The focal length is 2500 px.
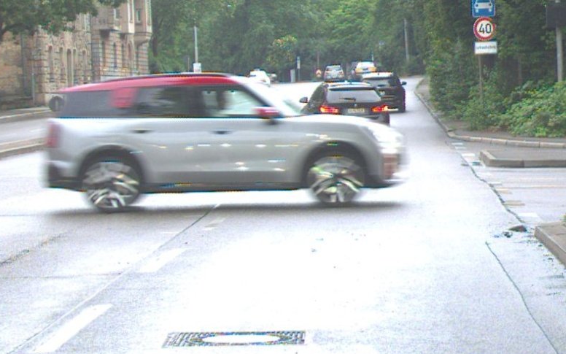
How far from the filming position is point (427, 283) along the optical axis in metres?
18.7

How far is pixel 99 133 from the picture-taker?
98.6 ft

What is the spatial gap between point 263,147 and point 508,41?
3411cm

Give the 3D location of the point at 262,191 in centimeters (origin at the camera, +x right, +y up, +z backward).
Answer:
(-25, -17, -3014)

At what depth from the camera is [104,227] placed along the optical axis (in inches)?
1052

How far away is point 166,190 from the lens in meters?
30.2

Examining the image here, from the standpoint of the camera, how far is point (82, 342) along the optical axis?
14688 mm

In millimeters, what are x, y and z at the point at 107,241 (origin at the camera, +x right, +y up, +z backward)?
(-1689, -619, -24160)

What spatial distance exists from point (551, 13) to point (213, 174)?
3260cm

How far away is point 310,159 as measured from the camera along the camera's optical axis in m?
30.0

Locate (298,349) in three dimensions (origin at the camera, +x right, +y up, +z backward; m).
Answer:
(0.09, -0.96, -14.14)

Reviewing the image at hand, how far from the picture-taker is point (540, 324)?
600 inches

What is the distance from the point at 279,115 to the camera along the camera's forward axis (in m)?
30.3

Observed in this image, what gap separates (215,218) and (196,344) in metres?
12.9

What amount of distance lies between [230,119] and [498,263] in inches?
405

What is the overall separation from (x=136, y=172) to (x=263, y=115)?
5.52ft

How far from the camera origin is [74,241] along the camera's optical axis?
955 inches
